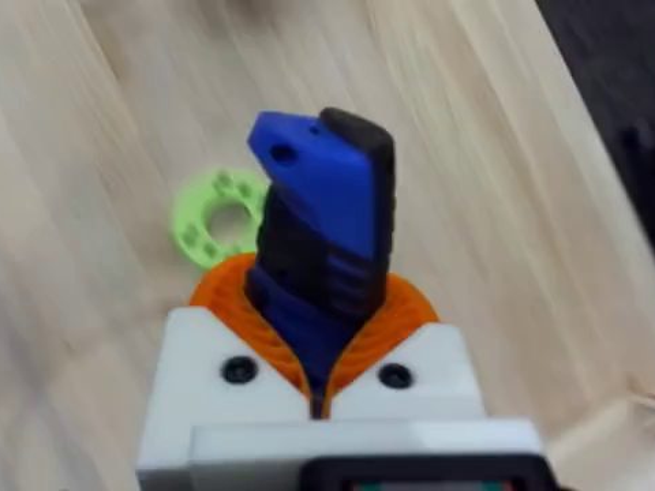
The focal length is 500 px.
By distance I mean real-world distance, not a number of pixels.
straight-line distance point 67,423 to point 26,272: 12 centimeters
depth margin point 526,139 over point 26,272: 12 centimeters
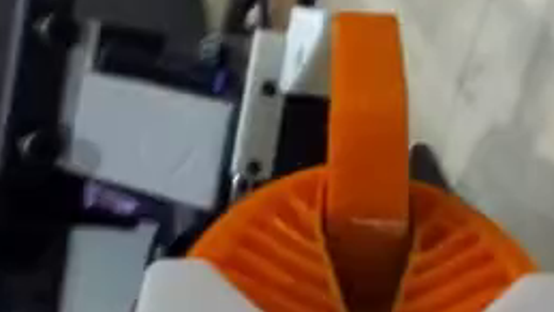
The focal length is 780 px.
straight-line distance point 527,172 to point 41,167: 29 centimeters
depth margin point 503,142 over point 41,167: 9 centimeters
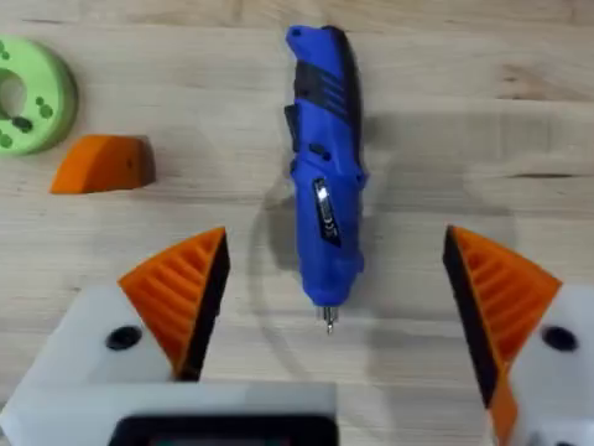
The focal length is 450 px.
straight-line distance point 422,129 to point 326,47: 10 centimeters
